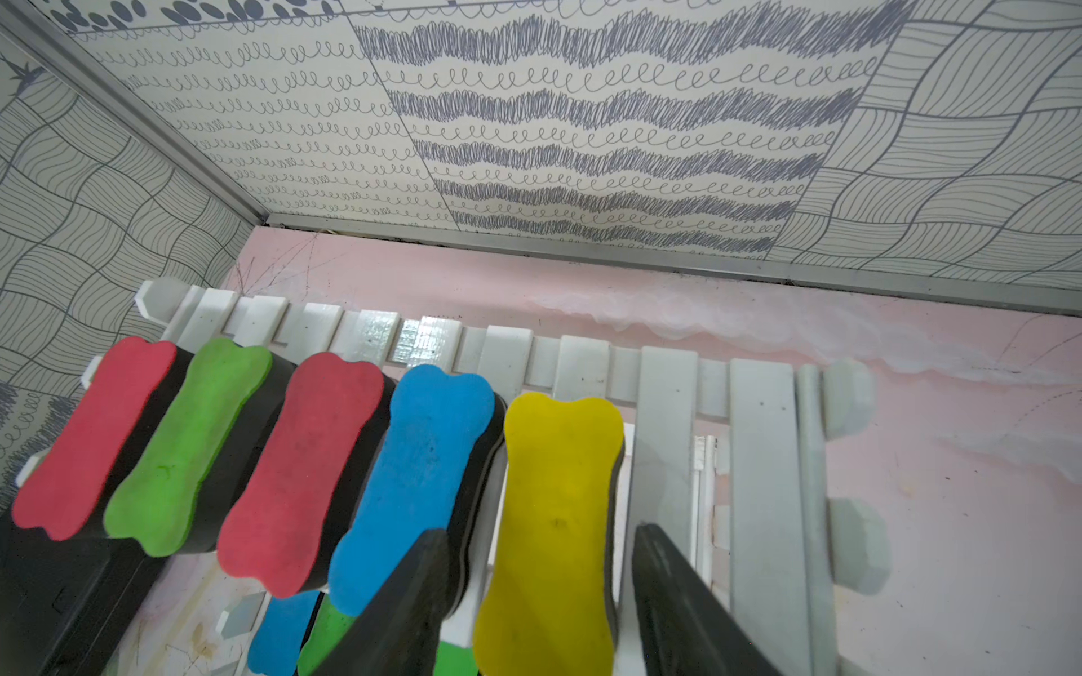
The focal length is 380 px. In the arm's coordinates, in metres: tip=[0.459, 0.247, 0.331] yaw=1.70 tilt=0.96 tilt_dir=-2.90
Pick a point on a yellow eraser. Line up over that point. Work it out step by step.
Yellow eraser: pixel (562, 467)
Going straight down, the gripper lands at: (542, 546)
Offset right in the image ≈ 0.006 m
Offset up in the image ≈ 0.019 m
Image right, in the arm's axes = (cos(yaw), sin(yaw)) = (cos(1.70), sin(1.70)) = (-0.129, 0.992)
Image up, in the arm's axes = (-sin(yaw), cos(yaw)) = (-0.992, -0.129)
Move = offset right * image right + offset up * image up = 0.006 * (-0.129, 0.992) + 0.019 * (-0.992, -0.129) = (-0.020, 0.004) m
Goal = tip + move = (0.459, 0.247) + (-0.020, 0.004) = (0.439, 0.251) m
Length of the move = sqrt((-0.020)^2 + 0.004^2) = 0.02040 m
Lined up before the move (within 0.02 m)? 0.02040 >= 0.02, so no
